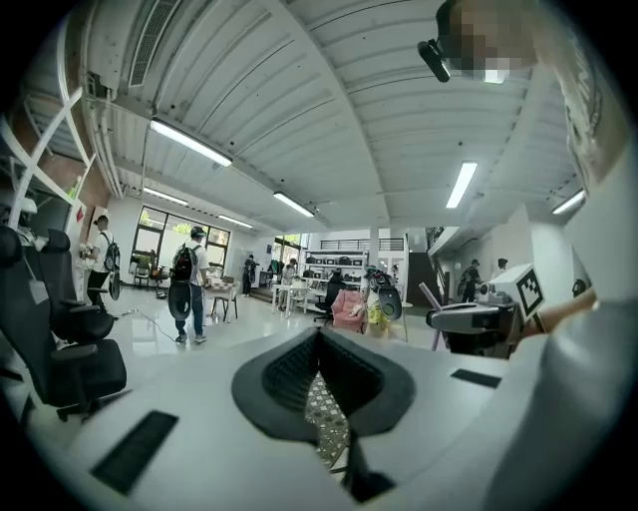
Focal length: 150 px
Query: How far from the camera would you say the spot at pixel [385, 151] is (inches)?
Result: 69.9 in.
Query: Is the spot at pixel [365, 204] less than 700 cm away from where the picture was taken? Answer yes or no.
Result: Yes.
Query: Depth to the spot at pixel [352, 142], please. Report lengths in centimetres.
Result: That's 172.8 cm.
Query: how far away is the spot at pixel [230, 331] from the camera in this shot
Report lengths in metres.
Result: It's roughly 2.260 m from the lens.
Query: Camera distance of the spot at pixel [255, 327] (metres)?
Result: I'd estimate 2.642 m.
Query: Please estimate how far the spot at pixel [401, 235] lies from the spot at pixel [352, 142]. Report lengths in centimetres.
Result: ~498.9 cm
